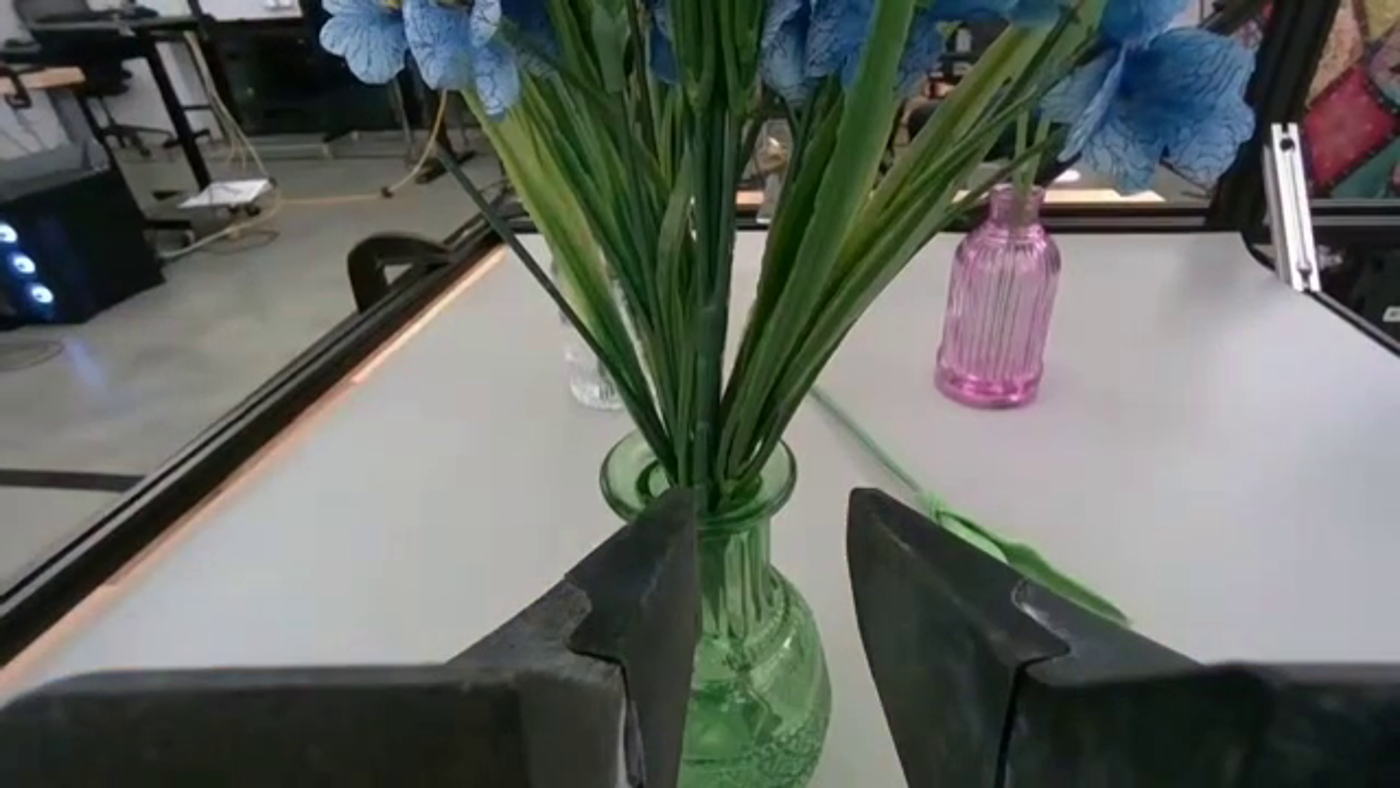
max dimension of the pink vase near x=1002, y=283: 128 millimetres
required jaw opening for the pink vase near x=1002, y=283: 58 millimetres
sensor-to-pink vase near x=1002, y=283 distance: 408 millimetres
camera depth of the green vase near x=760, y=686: 195 millimetres
